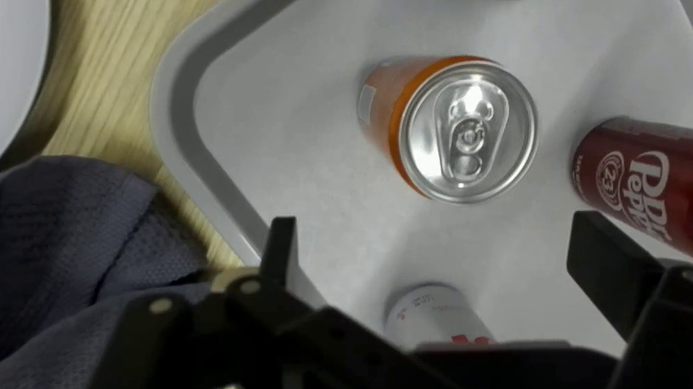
The surface at (350, 288) lies at a distance from the surface at (417, 220) of about 5.9 cm.
Measured point to point, the surface at (266, 13) and the surface at (121, 135) are 10.4 cm apart.
The surface at (215, 210) and the surface at (599, 292) are 19.3 cm apart.
The depth of the surface at (350, 288) is 31.1 cm.
